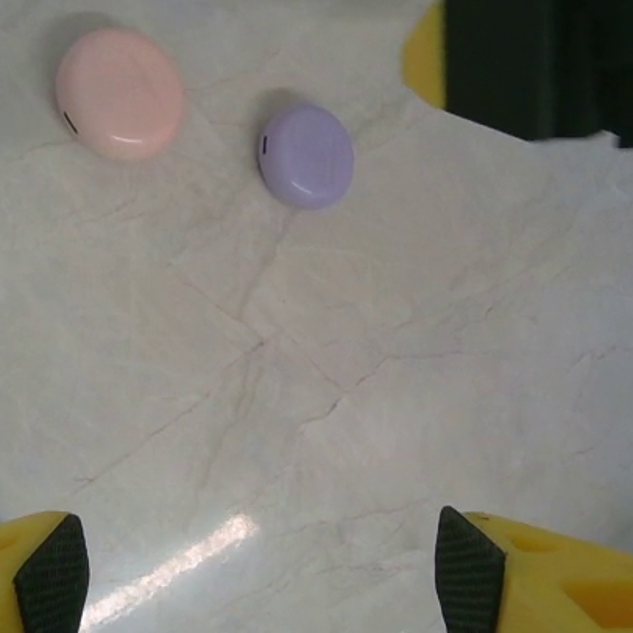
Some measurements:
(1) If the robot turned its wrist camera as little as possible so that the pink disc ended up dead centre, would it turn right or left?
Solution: Left
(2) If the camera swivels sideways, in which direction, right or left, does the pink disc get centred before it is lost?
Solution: Left
